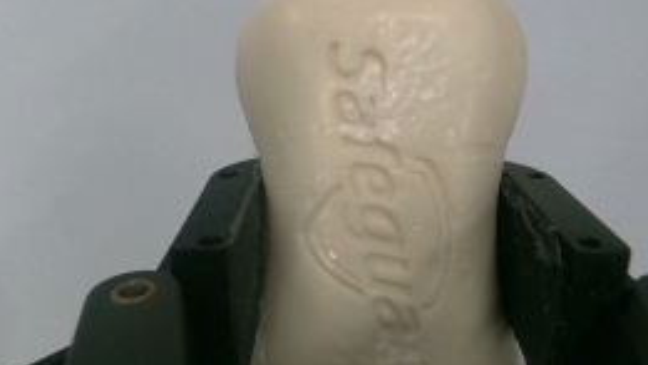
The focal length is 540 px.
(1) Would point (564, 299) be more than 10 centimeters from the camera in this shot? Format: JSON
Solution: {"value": false}
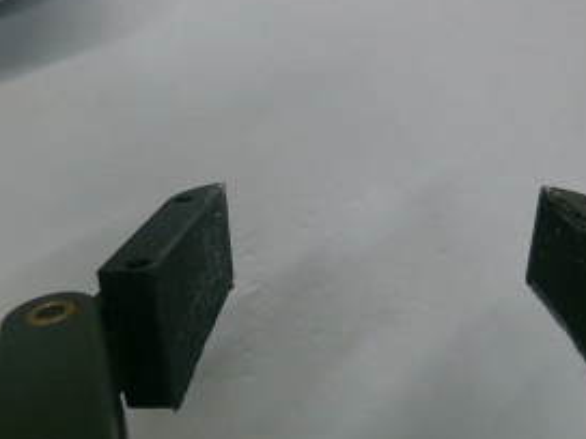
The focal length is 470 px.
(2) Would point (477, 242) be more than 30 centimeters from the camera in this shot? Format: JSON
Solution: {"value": false}
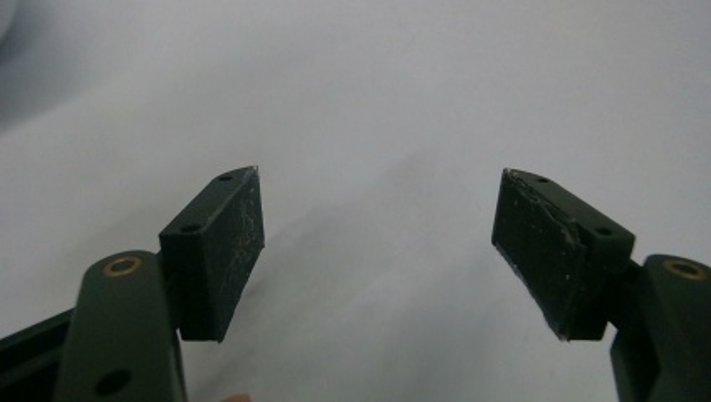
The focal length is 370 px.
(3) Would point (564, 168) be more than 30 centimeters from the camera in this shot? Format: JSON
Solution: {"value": false}
